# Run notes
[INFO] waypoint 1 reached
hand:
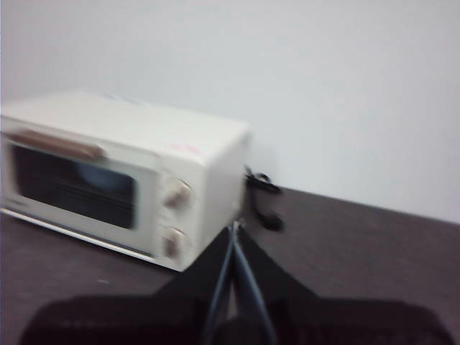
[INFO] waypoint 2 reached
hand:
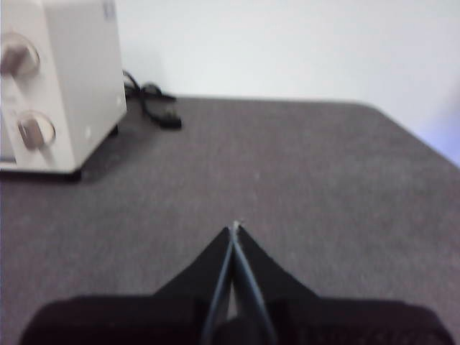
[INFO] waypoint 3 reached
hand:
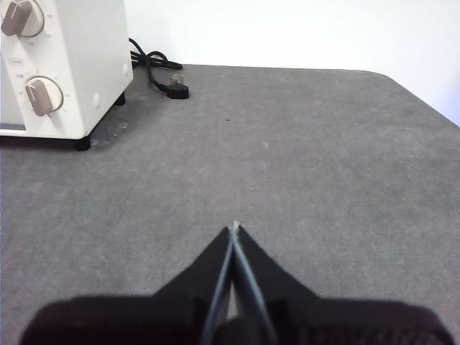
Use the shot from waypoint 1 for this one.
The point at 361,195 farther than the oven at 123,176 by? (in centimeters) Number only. 34.4
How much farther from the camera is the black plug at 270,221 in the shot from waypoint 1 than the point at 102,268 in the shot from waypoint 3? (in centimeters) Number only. 38.5
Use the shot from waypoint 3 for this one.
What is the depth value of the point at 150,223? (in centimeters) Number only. 29.9
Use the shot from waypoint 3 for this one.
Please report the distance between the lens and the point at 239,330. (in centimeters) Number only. 10.8
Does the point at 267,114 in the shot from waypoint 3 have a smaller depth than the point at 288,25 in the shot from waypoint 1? Yes.
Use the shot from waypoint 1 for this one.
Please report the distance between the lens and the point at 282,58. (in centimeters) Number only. 70.8
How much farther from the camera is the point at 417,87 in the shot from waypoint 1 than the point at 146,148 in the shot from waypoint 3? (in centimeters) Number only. 26.2
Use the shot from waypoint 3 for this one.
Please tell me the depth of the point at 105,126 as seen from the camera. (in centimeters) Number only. 44.8
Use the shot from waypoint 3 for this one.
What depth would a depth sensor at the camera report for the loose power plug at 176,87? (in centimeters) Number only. 55.2
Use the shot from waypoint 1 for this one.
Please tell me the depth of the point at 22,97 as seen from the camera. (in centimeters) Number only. 89.9
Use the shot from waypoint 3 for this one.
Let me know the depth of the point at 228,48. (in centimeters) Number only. 71.3
